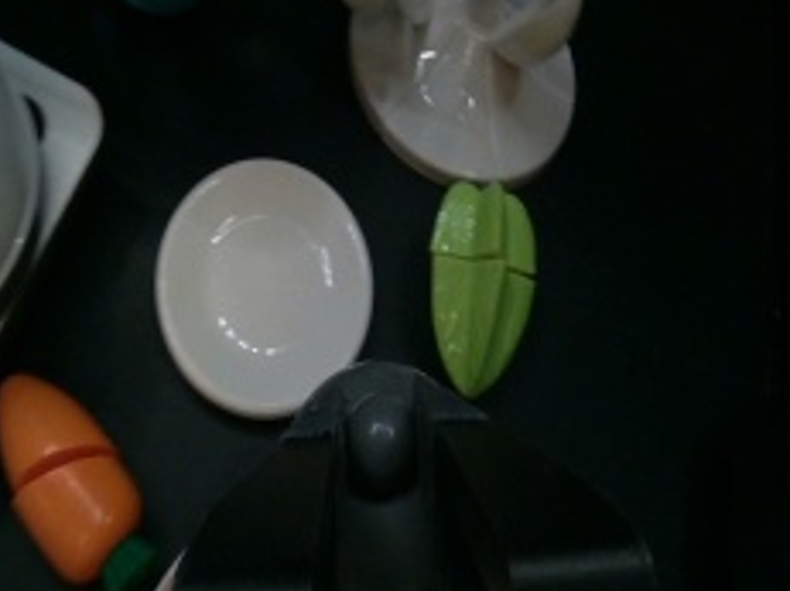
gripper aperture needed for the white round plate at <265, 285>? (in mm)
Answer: 98
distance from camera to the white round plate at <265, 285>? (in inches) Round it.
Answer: 10
